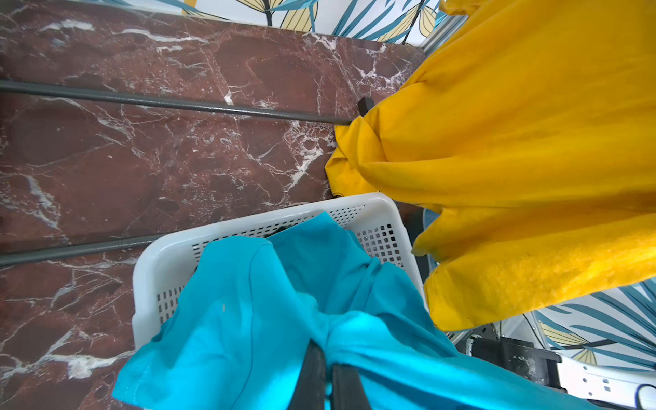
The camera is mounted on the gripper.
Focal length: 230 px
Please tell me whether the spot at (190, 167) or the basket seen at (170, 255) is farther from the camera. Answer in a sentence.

For the spot at (190, 167) versus the basket seen at (170, 255), the deeper object is the spot at (190, 167).

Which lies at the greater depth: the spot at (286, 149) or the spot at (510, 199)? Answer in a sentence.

Comparing how far the spot at (286, 149) and the spot at (510, 199) are from the camera, the farther is the spot at (286, 149).

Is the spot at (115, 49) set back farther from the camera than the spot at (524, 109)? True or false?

true

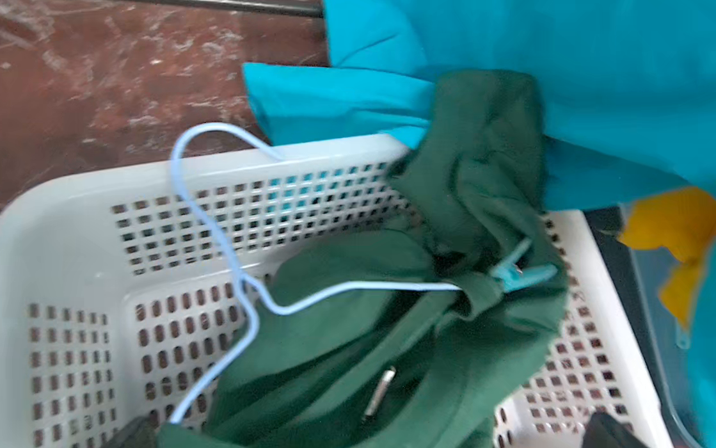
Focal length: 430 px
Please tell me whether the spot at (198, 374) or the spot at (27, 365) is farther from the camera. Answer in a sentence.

For the spot at (198, 374) versus the spot at (27, 365), the deeper object is the spot at (198, 374).

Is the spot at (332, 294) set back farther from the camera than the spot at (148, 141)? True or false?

false

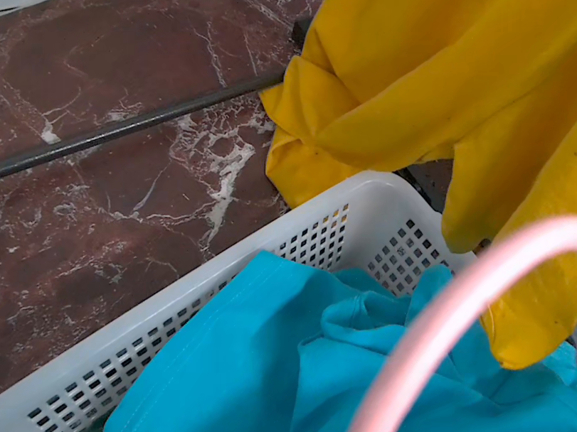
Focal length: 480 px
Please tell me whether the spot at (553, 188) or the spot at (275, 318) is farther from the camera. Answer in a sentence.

For the spot at (553, 188) versus the spot at (275, 318), the deeper object is the spot at (275, 318).

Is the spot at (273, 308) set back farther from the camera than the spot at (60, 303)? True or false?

false

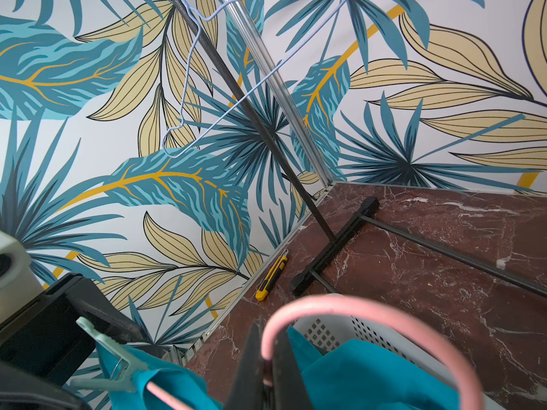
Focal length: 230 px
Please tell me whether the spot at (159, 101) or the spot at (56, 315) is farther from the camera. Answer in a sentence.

For the spot at (159, 101) versus the spot at (56, 315), the deeper object is the spot at (159, 101).

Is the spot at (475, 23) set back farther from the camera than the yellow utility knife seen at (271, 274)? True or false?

false

